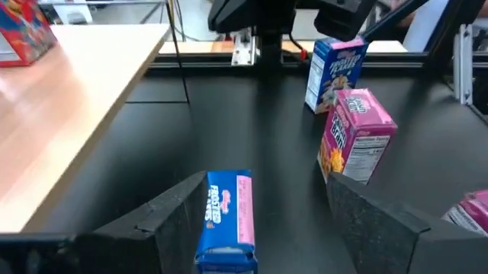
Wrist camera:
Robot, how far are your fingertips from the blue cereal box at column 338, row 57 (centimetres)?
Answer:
The gap between the jaw tips and the blue cereal box at column 338, row 57 is about 33.0cm.
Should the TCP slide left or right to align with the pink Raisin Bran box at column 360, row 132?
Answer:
With respect to the fingers, the pink Raisin Bran box at column 360, row 132 is located on the right.
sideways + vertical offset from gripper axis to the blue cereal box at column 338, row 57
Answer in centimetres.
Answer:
Aligning the claw with the blue cereal box at column 338, row 57 in the gripper frame takes 12.9cm right and 4.5cm up.
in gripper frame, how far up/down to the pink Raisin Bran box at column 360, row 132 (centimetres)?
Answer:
The up/down move of the end effector in its own frame that lines it up with the pink Raisin Bran box at column 360, row 132 is 2.0cm down.
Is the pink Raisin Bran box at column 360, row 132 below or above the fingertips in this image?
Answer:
The pink Raisin Bran box at column 360, row 132 appears above the fingertips in the image.
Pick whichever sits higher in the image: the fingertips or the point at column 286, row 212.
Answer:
In the image, the fingertips appear higher than the point at column 286, row 212.
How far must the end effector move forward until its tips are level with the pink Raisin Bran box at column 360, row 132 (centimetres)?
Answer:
Moving straight along its axis, the tool tip reaches the level of the pink Raisin Bran box at column 360, row 132 after 13.2cm.
